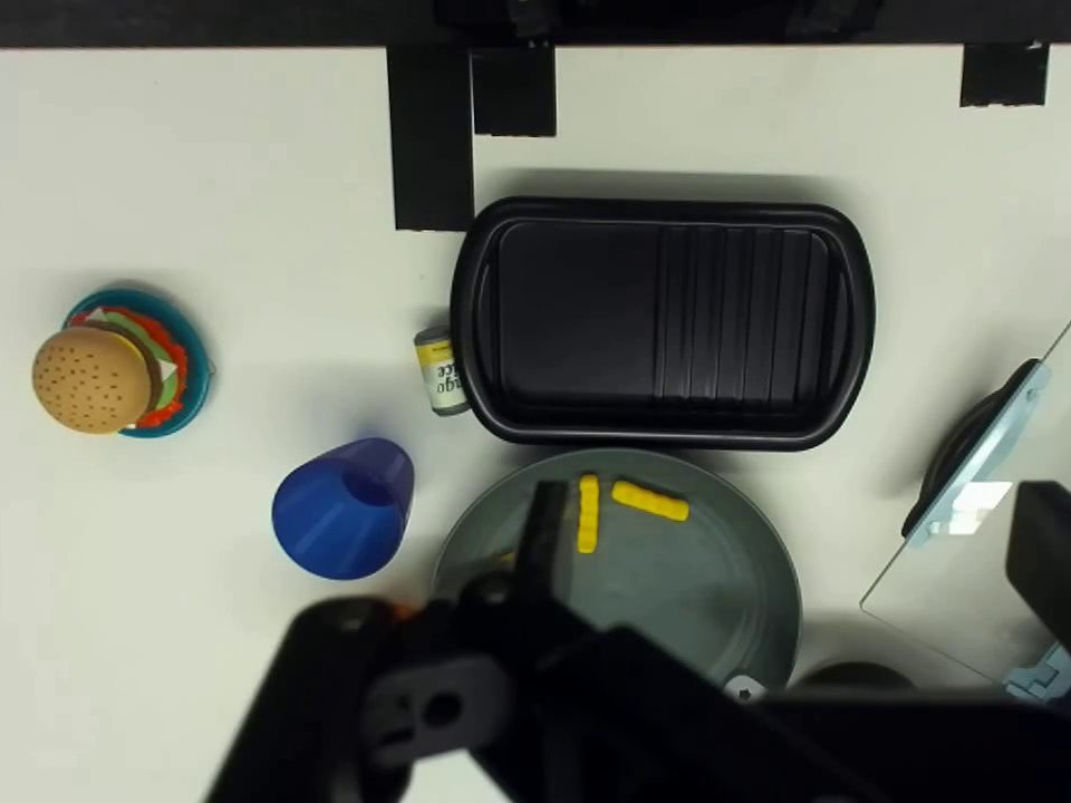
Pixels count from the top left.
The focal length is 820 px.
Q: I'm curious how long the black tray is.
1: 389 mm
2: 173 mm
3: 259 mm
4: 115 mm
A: 3
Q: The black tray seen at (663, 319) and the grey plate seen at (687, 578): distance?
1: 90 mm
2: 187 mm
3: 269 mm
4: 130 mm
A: 2
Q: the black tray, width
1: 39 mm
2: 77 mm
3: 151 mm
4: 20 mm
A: 3
